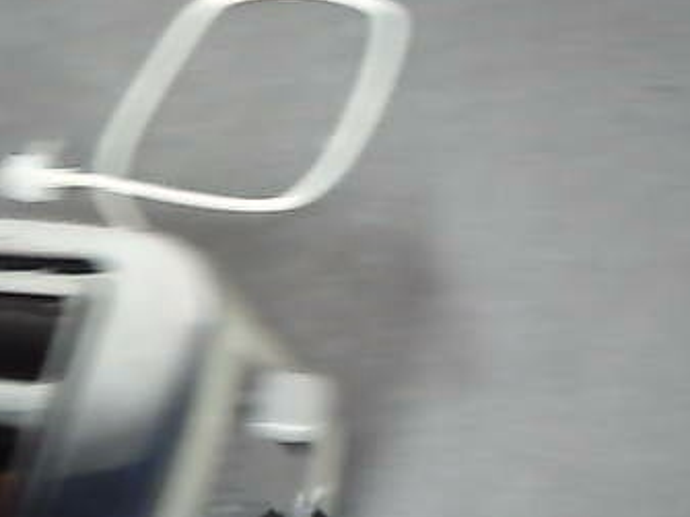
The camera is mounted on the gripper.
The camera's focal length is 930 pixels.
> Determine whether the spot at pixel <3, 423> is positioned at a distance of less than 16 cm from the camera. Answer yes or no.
no
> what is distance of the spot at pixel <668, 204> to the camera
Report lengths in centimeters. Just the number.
49.5
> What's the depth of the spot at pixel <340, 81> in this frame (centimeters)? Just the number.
59.8
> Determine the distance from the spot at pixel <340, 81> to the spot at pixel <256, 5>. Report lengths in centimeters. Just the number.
10.0
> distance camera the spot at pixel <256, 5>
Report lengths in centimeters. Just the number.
65.1
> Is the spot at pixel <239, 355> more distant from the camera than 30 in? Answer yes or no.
no
